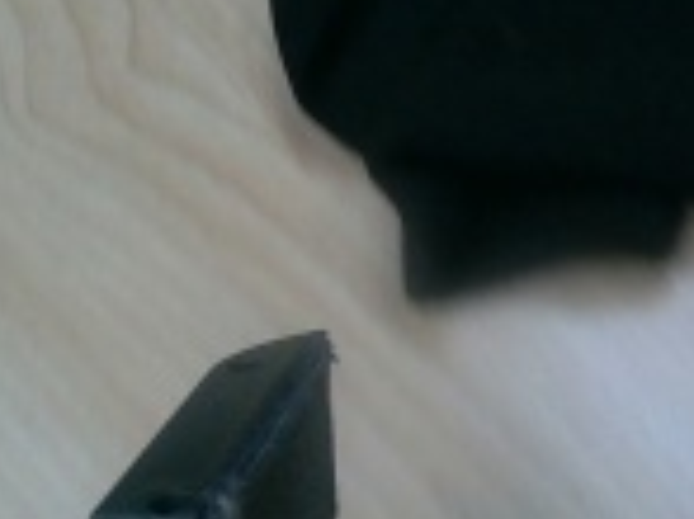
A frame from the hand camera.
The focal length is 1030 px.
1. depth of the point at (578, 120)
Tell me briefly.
Seen from the camera, the point at (578, 120) lies at a depth of 19.2cm.
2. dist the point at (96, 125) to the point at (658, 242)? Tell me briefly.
The direct distance between the point at (96, 125) and the point at (658, 242) works out to 12.8cm.
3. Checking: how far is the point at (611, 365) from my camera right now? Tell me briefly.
From the lens, the point at (611, 365) is about 18.2cm away.
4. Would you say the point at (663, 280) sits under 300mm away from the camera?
yep
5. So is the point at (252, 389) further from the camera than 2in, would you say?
yep
